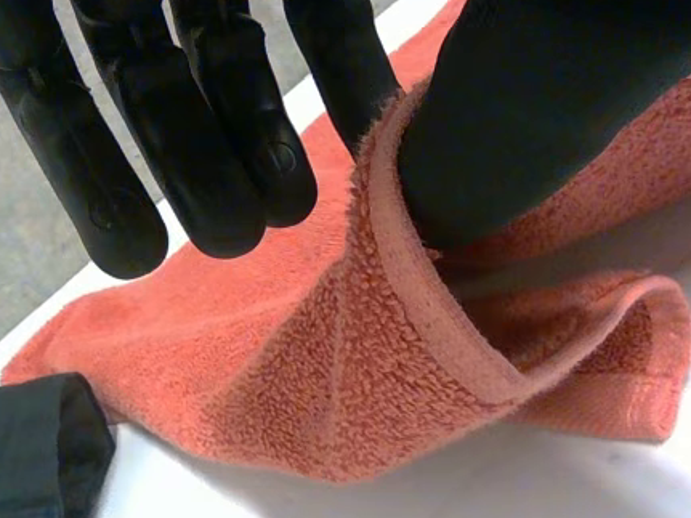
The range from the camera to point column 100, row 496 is 0.273 m.
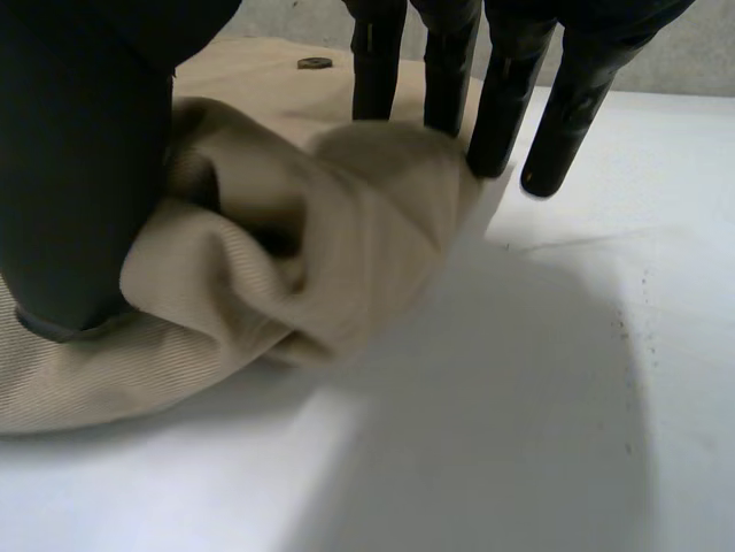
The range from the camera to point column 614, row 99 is 0.496 m.
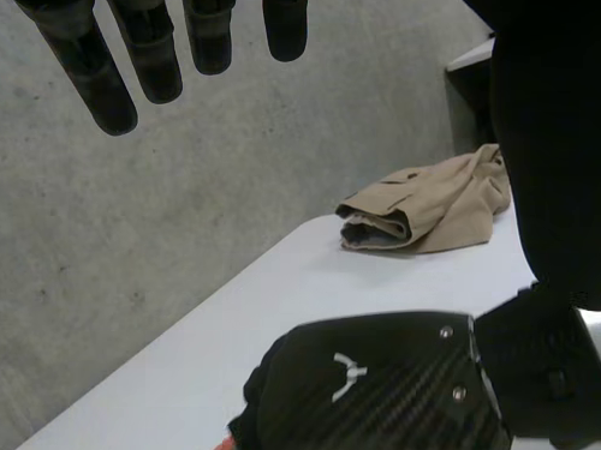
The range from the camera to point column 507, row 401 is 0.187 m.
